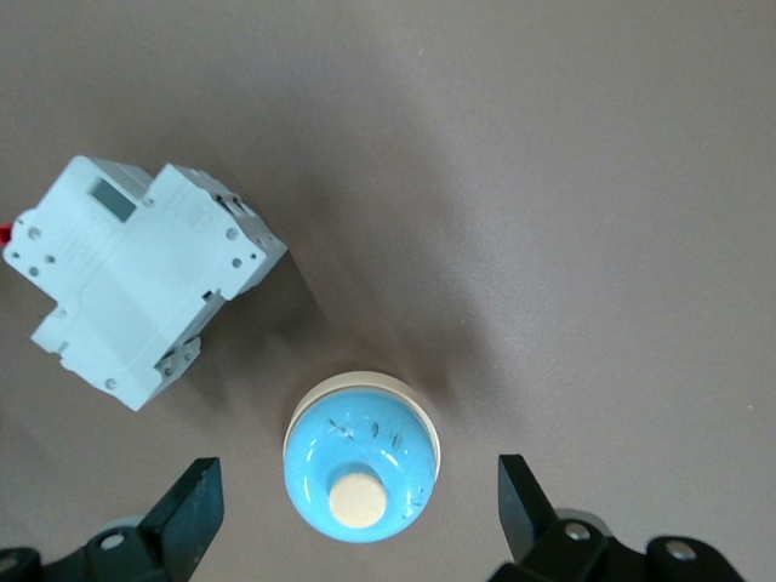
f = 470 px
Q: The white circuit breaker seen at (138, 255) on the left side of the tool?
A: yep
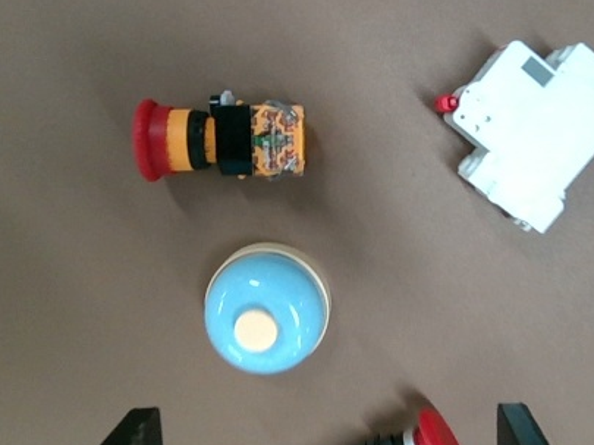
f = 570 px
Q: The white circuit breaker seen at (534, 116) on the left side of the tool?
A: nope
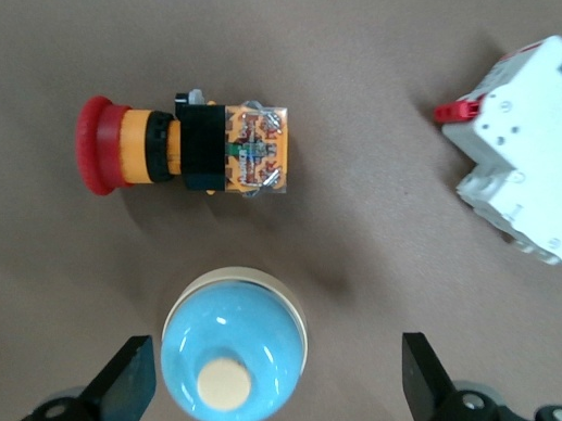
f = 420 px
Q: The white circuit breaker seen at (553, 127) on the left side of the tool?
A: nope
